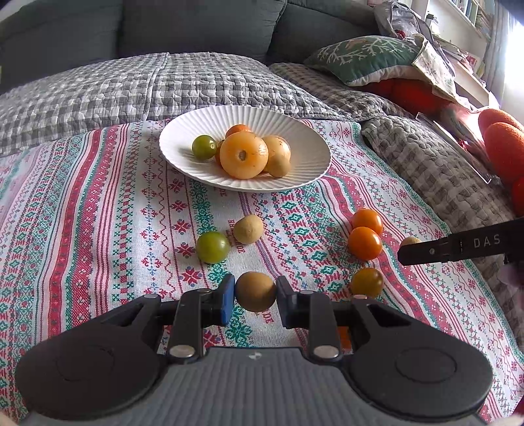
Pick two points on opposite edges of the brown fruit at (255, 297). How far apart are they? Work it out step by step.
Actual size ≈ 2.4 cm
Opposite edges: (255, 271), (255, 312)
Size in pixels = 312 - 271 = 41 px
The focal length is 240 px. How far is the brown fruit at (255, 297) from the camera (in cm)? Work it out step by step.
Distance = focal length × actual size / size in pixels = 240 × 2.4 / 41 = 14.0 cm
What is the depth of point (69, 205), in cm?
21.0
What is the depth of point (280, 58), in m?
0.764
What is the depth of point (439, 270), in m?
0.228
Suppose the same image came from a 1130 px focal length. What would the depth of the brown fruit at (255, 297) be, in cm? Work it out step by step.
Distance = focal length × actual size / size in pixels = 1130 × 2.4 / 41 = 66.1 cm
